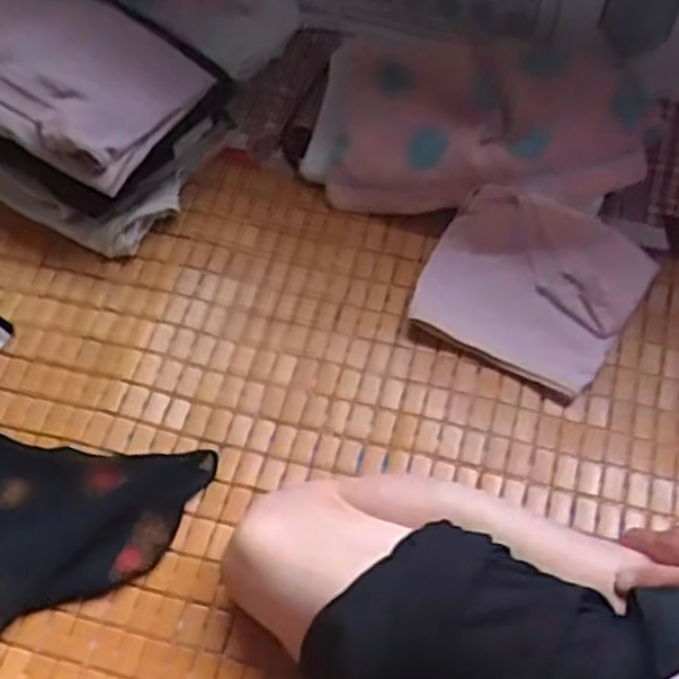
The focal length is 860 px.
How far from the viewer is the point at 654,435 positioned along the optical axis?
770 mm

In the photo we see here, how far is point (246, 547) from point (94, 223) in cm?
40.2

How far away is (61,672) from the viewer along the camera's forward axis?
65.1 cm

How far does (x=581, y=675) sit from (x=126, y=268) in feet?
1.880

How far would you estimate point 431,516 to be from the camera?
617 mm

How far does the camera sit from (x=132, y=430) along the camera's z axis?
77.0 centimetres

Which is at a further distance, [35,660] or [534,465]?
[534,465]

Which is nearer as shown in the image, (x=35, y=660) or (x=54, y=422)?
(x=35, y=660)

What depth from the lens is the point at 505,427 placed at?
0.772 m

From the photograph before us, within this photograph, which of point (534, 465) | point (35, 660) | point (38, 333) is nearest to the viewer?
point (35, 660)

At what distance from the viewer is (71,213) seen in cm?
86.6

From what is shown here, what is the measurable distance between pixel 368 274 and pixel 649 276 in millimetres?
270

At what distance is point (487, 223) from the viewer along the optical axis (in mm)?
845

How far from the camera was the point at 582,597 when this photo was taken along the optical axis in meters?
0.562

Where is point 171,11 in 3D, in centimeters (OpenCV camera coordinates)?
(-19.5, -38.0, 101.3)

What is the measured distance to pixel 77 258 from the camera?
0.876 m

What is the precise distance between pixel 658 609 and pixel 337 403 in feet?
1.096

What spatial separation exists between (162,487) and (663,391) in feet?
1.497

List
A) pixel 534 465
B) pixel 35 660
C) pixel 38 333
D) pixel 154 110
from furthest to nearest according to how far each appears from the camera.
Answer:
pixel 154 110 → pixel 38 333 → pixel 534 465 → pixel 35 660

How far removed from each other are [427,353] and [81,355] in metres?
0.328

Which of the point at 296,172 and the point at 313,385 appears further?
the point at 296,172

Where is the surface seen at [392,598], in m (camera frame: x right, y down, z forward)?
(0.034, 0.166, 0.547)

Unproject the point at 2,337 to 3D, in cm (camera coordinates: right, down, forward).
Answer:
(-32.0, -0.2, 81.3)
